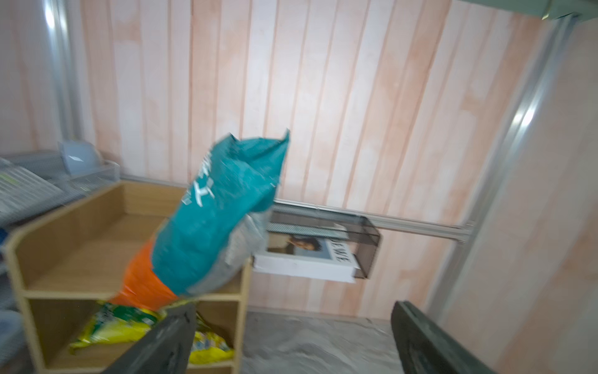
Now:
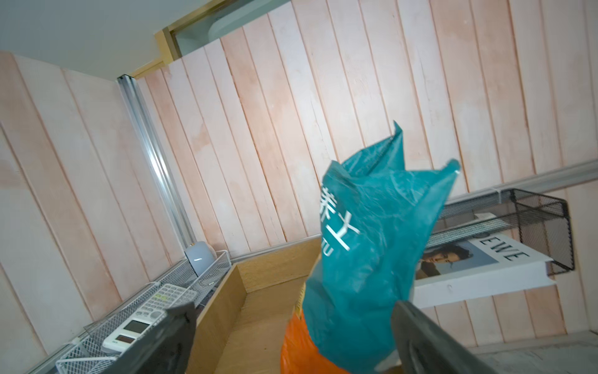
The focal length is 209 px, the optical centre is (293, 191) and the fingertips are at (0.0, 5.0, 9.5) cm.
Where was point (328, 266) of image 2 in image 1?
[183, 211]
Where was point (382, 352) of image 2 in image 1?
[192, 280]
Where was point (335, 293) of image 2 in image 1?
[176, 231]
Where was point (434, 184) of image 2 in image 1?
[258, 187]
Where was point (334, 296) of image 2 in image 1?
[175, 233]
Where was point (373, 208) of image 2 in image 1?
[224, 184]
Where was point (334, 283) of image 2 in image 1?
[179, 224]
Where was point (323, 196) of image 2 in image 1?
[206, 158]
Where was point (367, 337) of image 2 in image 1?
[185, 267]
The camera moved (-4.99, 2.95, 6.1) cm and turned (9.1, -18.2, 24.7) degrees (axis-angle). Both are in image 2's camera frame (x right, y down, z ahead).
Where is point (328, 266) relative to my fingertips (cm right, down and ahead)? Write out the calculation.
Match in image 1: (183, 211)
Lens distortion: small
With the camera's turn undone = (183, 211) rotated by (-9.1, 18.2, -24.7) degrees = (277, 270)
Disparity in x = 277 - 328 = -51 px
Pixels from centre = 277 - 293 = -16 px
Depth = (focal length * move right - pixels from centre * move ahead) / disparity = (209 * (-4.99) - (-16) * 6.1) / (-51) = (-1042.91 - (-97.6)) / (-51) = -945.31 / (-51) = 18.5 cm
Right of the camera: about 3.1 cm
Down from the camera: about 6.2 cm
Offset = (right, down, depth) - fingertips = (3.1, 6.2, 18.5) - (0.0, 5.0, 9.5) = (3.1, 1.2, 9.0) cm
Is that point where the fingertips would close? no
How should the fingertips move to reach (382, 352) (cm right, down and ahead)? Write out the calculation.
Match in image 1: (192, 280)
Lens distortion: small
With the camera's turn undone = (192, 280) rotated by (-9.1, 18.2, -24.7) degrees = (311, 336)
Disparity in x = 311 - 382 = -71 px
Pixels from centre = 311 - 293 = 18 px
Depth = (focal length * move right - pixels from centre * move ahead) / disparity = (209 * (-4.99) - 18 * 6.1) / (-71) = (-1042.91 - 109.8) / (-71) = -1152.71 / (-71) = 16.2 cm
Right of the camera: about 6.9 cm
Down from the camera: about 11.7 cm
Offset = (right, down, depth) - fingertips = (6.9, 11.7, 16.2) - (0.0, 5.0, 9.5) = (6.9, 6.7, 6.7) cm
Is that point where the fingertips would close? no
